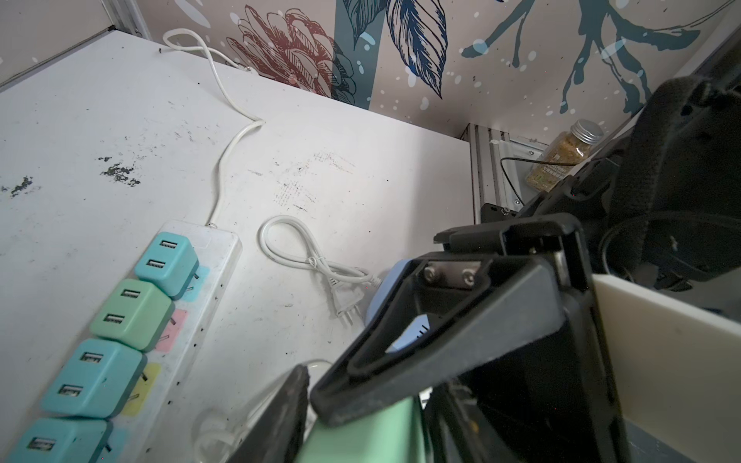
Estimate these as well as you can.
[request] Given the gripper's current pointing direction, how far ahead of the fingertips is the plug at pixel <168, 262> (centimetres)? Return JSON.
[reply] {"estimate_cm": 11.9}
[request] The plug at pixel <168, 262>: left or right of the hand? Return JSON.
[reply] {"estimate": "left"}
